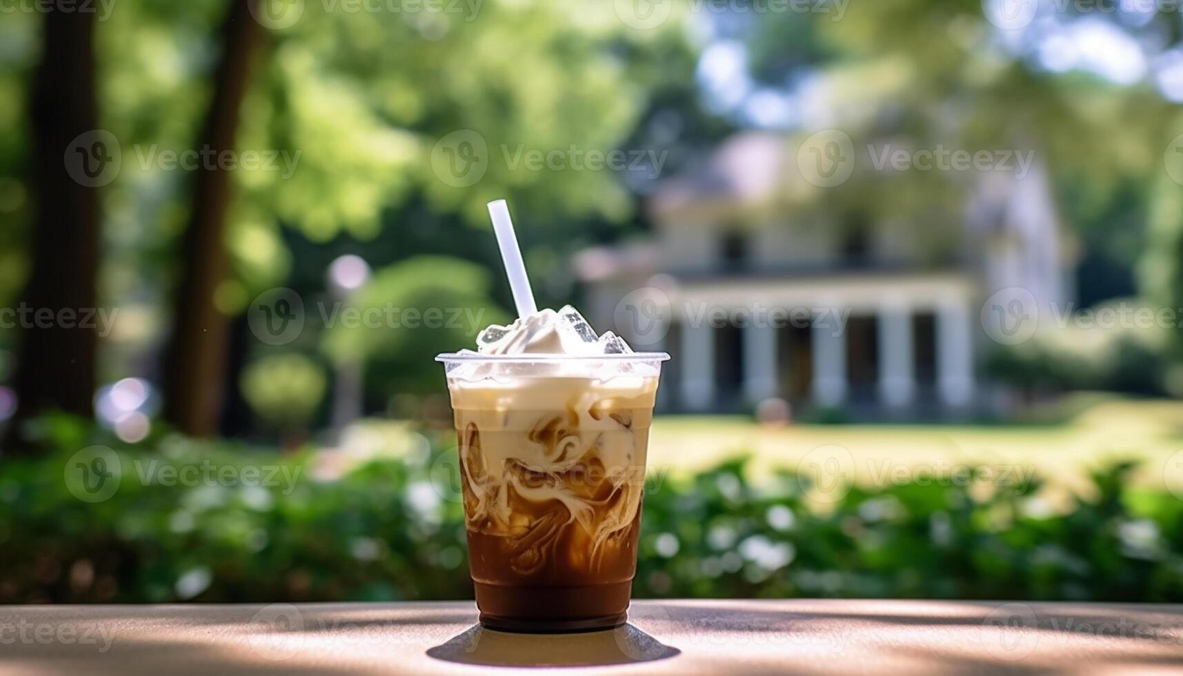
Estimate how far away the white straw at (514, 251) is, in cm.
93.7
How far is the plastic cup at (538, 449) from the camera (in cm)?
87.8
